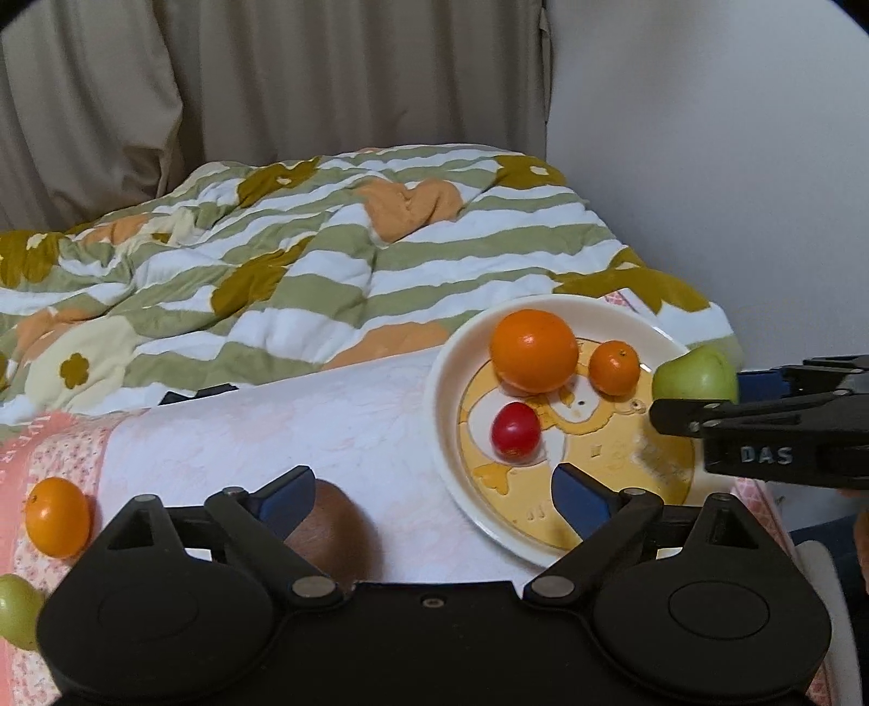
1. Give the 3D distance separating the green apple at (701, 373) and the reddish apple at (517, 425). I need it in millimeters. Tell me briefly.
Going straight from the green apple at (701, 373) to the reddish apple at (517, 425) covers 106 millimeters.
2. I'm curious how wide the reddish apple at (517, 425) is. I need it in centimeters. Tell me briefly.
The reddish apple at (517, 425) measures 3 centimeters across.
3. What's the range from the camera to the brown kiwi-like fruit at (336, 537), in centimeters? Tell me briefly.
The z-distance from the camera to the brown kiwi-like fruit at (336, 537) is 18 centimeters.
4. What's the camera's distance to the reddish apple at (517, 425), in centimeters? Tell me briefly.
The depth of the reddish apple at (517, 425) is 22 centimeters.
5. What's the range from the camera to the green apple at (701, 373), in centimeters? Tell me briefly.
The estimated depth of the green apple at (701, 373) from the camera is 18 centimeters.
